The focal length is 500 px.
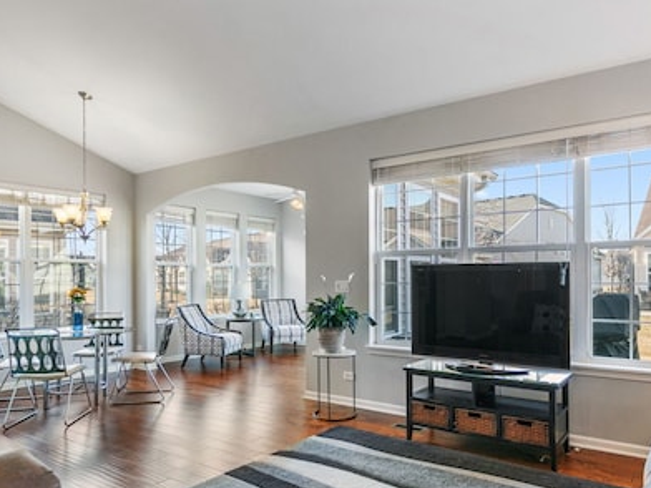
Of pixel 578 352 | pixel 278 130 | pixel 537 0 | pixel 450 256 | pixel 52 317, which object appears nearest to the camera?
pixel 537 0

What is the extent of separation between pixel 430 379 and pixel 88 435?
2730 millimetres

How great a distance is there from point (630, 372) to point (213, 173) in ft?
15.2

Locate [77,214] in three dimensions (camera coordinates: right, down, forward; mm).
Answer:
(-2393, -269, 4944)

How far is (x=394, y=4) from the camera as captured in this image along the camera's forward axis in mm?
3297

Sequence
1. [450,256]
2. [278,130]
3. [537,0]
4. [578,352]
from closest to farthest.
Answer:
[537,0], [578,352], [450,256], [278,130]

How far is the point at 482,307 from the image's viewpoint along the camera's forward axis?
3.71 m

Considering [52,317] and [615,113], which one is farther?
[52,317]

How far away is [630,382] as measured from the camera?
133 inches

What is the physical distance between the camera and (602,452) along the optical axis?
3.40 m

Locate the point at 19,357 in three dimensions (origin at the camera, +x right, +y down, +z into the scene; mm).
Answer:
(-2613, 981, 4311)

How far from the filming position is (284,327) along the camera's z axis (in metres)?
8.20

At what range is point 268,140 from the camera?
5.38 meters

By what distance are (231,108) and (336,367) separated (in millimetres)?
2707

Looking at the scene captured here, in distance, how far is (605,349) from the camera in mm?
3596

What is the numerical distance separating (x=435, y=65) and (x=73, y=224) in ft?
12.1

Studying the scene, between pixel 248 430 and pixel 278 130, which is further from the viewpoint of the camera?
pixel 278 130

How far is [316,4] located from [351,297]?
8.20ft

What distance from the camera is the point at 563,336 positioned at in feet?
10.9

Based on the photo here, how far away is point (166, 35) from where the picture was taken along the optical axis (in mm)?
4019

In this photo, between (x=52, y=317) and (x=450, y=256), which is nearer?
(x=450, y=256)

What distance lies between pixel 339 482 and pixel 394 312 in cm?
201

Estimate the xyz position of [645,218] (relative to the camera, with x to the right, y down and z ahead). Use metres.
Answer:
(2.27, -0.18, 3.51)
